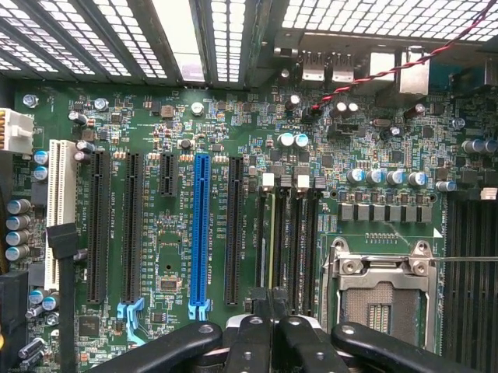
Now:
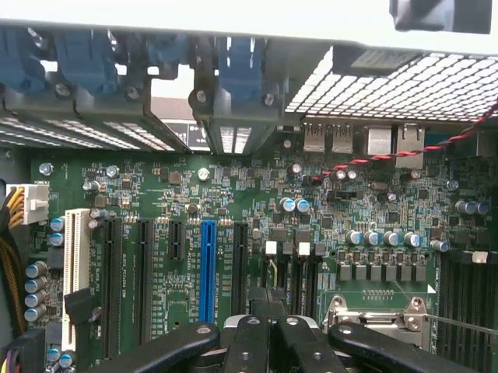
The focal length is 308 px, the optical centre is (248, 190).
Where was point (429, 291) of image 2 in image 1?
[436, 235]
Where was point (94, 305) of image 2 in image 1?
[80, 246]
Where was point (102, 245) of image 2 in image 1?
[89, 182]
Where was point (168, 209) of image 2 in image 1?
[160, 145]
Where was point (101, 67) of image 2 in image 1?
out of view
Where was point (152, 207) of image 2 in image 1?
[143, 143]
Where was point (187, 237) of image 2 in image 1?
[180, 174]
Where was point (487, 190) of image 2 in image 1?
[495, 130]
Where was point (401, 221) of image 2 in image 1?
[405, 160]
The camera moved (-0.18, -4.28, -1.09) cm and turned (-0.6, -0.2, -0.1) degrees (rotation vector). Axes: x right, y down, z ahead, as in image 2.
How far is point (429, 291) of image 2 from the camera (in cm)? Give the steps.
Match in image 1: (436, 235)
Lens distortion: small
Without the rotation = (436, 235) rotated by (0.6, 0.2, 0.1) degrees = (437, 232)
Parallax in y = 232 − 291 = -59 px
Pixels from centre = 232 − 190 = 42 px
Depth = (focal length × move down − pixels from centre × move ahead) / parallax = (308 × (-4.28) − 42 × (-1.09)) / (-59) = (-1318.24 − (-45.78)) / (-59) = -1272.46 / (-59) = 21.6 cm
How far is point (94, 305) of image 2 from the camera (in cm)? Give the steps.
Match in image 1: (80, 246)
Lens distortion: small
Without the rotation = (80, 246) rotated by (0.6, 0.2, 0.1) degrees = (82, 242)
Parallax in y = 242 − 305 = -63 px
Pixels from centre = 242 − 190 = 52 px
Depth = (focal length × move down − pixels from centre × move ahead) / parallax = (308 × (-4.28) − 52 × (-1.09)) / (-63) = (-1318.24 − (-56.68)) / (-63) = -1261.56 / (-63) = 20.0 cm
